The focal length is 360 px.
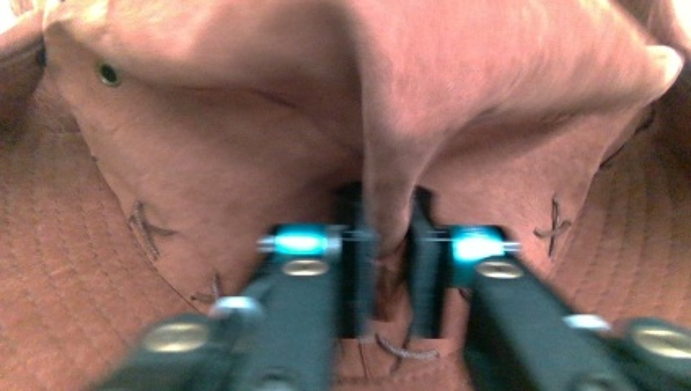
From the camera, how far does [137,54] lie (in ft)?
0.297

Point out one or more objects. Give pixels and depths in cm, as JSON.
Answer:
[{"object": "crown", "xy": [391, 220], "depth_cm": 9.1}, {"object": "small metal eyelet", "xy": [108, 75], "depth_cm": 10.8}]

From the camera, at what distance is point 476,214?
142 millimetres

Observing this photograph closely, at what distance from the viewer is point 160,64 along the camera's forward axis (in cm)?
9.0

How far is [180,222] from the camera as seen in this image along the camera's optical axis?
13.4 cm

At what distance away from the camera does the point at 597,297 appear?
15.5 centimetres

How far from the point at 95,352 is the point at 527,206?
0.177 meters

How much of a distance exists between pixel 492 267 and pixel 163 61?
92 millimetres

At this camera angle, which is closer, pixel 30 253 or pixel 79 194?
pixel 30 253

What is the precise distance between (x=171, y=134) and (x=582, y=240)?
186mm

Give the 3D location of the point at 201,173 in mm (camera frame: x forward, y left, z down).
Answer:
(123, 50, -8)

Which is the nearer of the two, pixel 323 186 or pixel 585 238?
pixel 323 186

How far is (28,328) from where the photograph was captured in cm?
12.3

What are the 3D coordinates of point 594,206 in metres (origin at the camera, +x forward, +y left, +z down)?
(0.177, -0.125, 0.005)

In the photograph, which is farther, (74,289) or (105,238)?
(105,238)

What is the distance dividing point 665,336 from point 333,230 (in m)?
0.063

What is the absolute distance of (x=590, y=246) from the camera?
0.170 meters

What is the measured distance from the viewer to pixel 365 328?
3.42 inches
